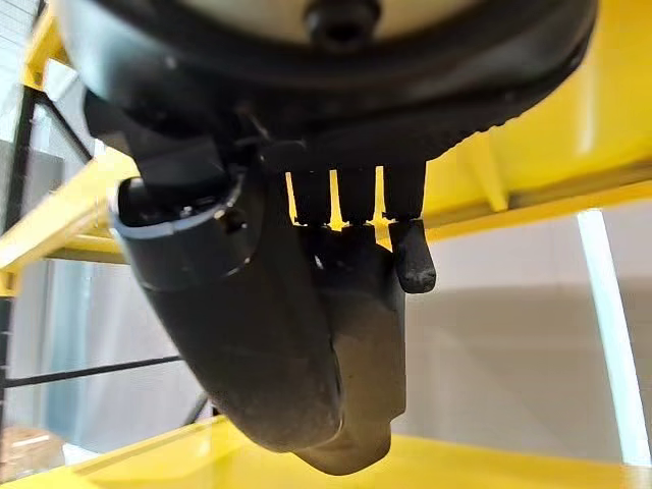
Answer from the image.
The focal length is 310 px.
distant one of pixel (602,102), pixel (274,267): pixel (602,102)
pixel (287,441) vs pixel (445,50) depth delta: 4.0 cm
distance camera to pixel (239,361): 6.7 cm
